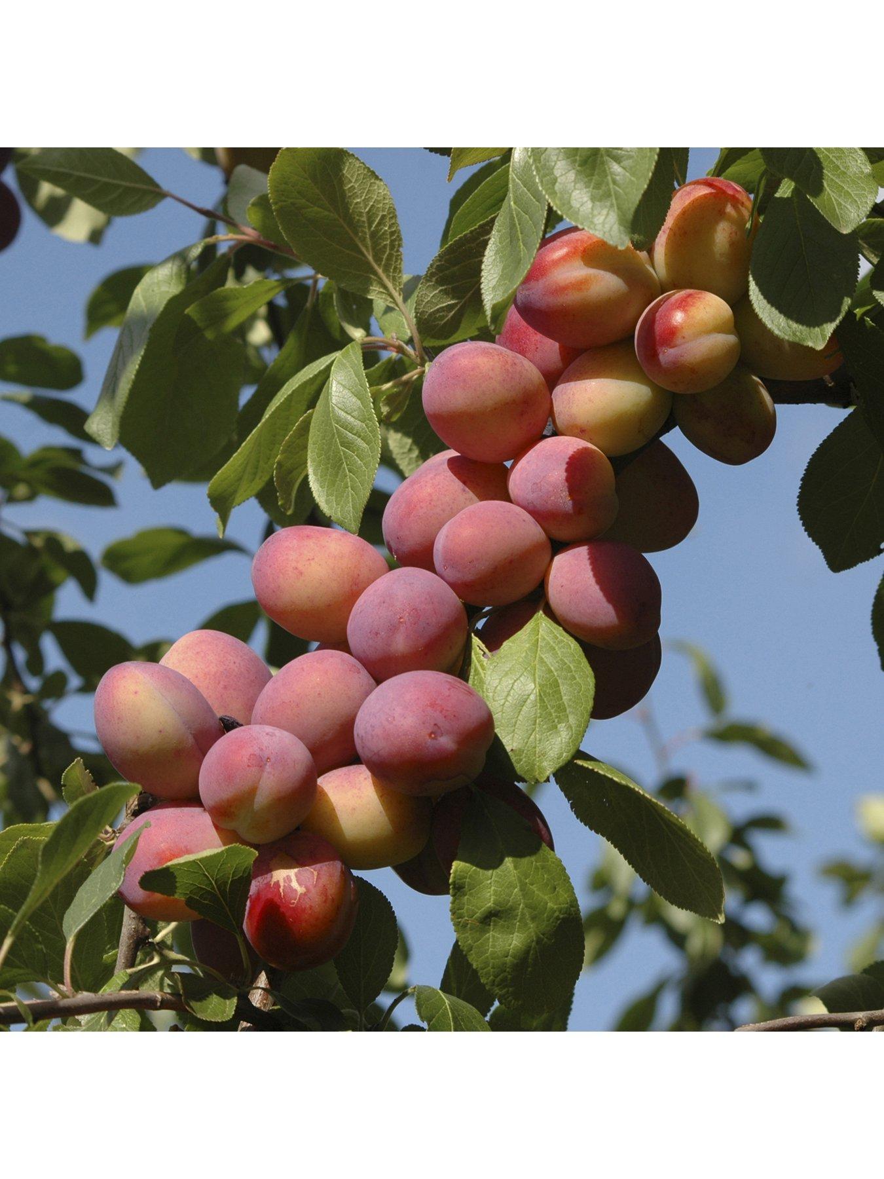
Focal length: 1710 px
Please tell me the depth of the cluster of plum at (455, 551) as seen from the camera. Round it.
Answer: 50 cm
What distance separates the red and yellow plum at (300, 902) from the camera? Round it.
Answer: 47 cm
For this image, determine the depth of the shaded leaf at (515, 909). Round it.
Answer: 48 cm
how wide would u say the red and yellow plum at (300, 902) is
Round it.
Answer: 4 cm
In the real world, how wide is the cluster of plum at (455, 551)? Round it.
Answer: 11 cm
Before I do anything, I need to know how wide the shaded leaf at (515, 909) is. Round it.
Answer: 3 cm
